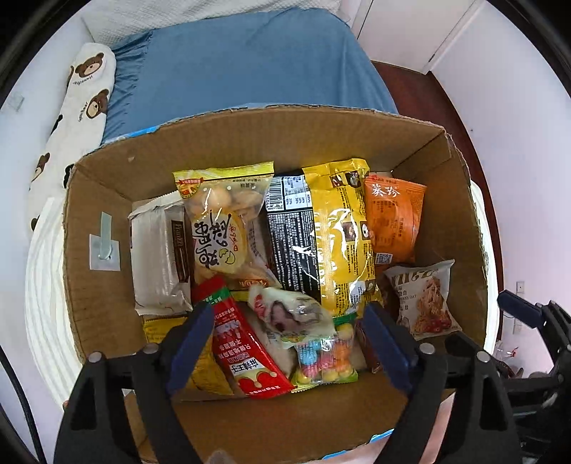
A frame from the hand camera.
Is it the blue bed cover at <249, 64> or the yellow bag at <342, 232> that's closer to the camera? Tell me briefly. The yellow bag is closer.
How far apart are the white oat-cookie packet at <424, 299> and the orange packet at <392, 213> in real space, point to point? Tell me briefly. Estimated: 8.7 cm.
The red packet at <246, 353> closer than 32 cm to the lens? Yes.
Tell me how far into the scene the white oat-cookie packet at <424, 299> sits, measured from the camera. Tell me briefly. Maybe 17.3 cm.
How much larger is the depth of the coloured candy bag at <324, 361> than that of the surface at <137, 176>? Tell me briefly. Depth difference is 3.1 cm.
